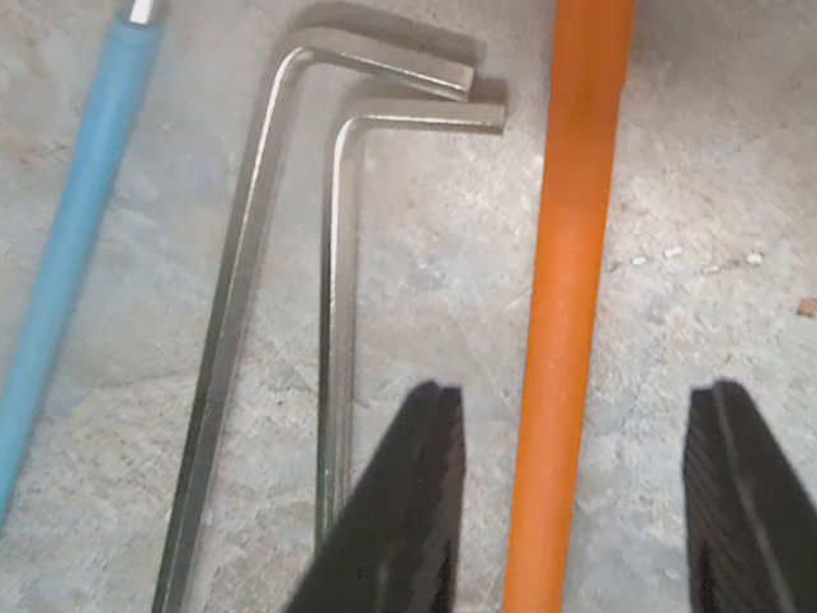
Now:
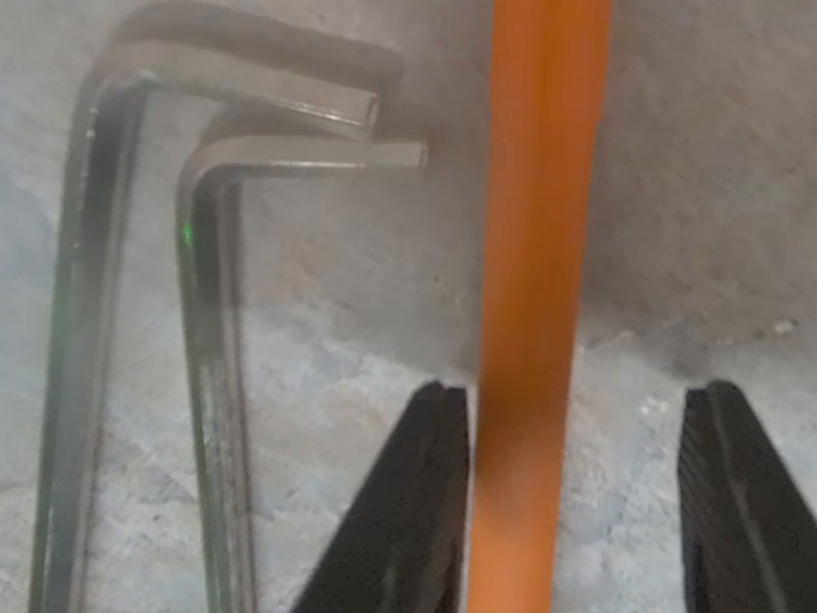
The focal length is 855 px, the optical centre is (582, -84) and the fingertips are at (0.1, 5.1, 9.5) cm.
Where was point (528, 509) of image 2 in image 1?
[561, 409]
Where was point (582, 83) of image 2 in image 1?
[613, 67]
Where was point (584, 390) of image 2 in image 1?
[607, 306]
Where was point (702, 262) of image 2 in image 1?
[695, 205]
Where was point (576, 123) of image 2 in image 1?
[608, 98]
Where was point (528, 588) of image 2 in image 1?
[559, 480]
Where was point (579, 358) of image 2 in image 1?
[604, 281]
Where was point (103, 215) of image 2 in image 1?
[267, 156]
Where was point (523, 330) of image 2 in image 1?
[563, 260]
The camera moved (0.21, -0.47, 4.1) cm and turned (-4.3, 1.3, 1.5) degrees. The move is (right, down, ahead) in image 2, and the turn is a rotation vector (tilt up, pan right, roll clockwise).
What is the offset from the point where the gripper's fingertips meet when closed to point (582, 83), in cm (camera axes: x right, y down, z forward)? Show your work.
In image 1: (613, 67)
Lens distortion: small
Corrected for the turn = (613, 67) rotated by (4.3, -1.3, -1.5) degrees = (596, 1)
Parallax in y = 1 - 83 = -82 px
Pixels from centre = 1 - (-84) = 85 px
Depth = (focal length * move down - pixels from centre * move ahead) / parallax = (855 * (-0.47) - 85 * 4.1) / (-82) = (-401.85 - 348.5) / (-82) = -750.35 / (-82) = 9.2 cm
Right of the camera = (x - centre x) * depth / focal length = (582 - 582) * 9.2 / 855 = 0.0 cm
Down from the camera = (y - centre y) * depth / focal length = (83 - (-84)) * 9.2 / 855 = 1.8 cm
Offset = (right, down, depth) - fingertips = (0.0, 1.8, 9.2) - (0.1, 5.1, 9.5) = (-0.1, -3.3, -0.3) cm
Would the fingertips close on that exact spot? no
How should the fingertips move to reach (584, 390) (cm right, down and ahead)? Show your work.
In image 1: (607, 306)
Lens distortion: small
Corrected for the turn = (607, 306) rotated by (4.3, -1.3, -1.5) degrees = (596, 230)
Parallax in y = 230 - 390 = -160 px
Pixels from centre = 230 - (-84) = 314 px
Depth = (focal length * move down - pixels from centre * move ahead) / parallax = (855 * (-0.47) - 314 * 4.1) / (-160) = (-401.85 - 1287.4) / (-160) = -1689.25 / (-160) = 10.6 cm
Right of the camera ~ 0.0 cm
Down from the camera ~ 5.5 cm
Offset = (right, down, depth) - fingertips = (0.0, 5.5, 10.6) - (0.1, 5.1, 9.5) = (-0.1, 0.4, 1.1) cm
Would the fingertips close on that exact spot? maybe
